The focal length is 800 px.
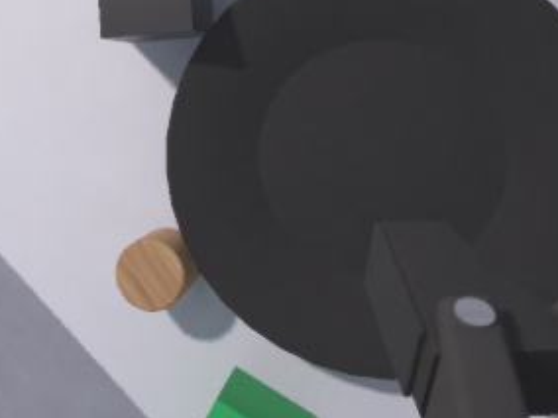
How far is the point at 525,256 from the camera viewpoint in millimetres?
353

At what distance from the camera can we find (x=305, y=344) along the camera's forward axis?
0.366 m

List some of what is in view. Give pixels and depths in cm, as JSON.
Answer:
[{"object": "plate", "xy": [388, 134], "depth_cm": 36.1}, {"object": "cylinder", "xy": [156, 269], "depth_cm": 35.6}]

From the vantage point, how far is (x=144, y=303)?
14.14 inches

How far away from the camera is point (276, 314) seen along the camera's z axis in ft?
1.207

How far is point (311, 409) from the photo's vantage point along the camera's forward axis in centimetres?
38.9

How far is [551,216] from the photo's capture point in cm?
34.9

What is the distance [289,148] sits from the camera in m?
0.368
